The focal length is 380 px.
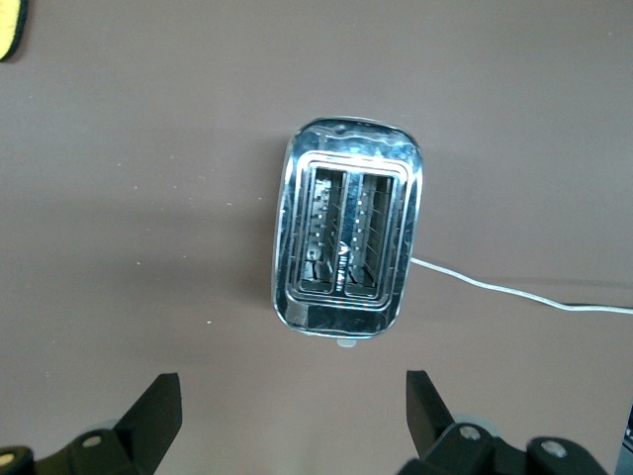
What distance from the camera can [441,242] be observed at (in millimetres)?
614

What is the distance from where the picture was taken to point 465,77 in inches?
22.72

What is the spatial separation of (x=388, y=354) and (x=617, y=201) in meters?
0.449

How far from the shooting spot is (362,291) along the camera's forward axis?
454 millimetres

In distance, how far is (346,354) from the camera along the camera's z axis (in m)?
0.638

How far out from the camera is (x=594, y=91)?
23.13 inches

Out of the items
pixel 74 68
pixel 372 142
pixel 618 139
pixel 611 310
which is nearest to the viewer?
pixel 372 142

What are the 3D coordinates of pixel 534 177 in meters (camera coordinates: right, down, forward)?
(0.343, -0.098, 0.604)

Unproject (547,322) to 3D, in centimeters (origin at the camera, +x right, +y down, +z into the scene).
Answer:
(38.7, 14.1, 64.3)

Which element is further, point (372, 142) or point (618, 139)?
point (618, 139)

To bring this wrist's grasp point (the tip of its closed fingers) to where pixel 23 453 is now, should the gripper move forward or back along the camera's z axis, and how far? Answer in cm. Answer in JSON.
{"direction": "back", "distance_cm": 6.4}

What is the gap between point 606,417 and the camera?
677mm

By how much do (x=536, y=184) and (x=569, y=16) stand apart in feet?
0.826

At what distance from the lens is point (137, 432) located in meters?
0.116

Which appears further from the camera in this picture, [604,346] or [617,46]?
[604,346]

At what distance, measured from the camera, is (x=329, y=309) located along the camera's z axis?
0.436 m

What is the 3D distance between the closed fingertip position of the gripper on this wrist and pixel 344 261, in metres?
0.270

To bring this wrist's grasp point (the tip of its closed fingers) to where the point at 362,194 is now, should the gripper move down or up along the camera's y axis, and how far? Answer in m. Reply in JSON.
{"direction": "up", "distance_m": 0.117}

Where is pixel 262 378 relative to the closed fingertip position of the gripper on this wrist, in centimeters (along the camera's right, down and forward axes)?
(-8.3, 17.3, 47.5)

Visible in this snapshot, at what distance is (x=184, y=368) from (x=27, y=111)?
45.7 cm

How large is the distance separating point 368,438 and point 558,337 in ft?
1.214

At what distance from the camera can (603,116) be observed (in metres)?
0.594

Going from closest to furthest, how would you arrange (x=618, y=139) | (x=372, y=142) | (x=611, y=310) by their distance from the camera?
(x=372, y=142), (x=618, y=139), (x=611, y=310)

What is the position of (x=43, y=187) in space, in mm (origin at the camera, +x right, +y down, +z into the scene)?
(-416, -78, 572)

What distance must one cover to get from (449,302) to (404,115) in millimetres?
309

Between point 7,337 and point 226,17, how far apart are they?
23.91 inches

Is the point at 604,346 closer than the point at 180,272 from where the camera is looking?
No
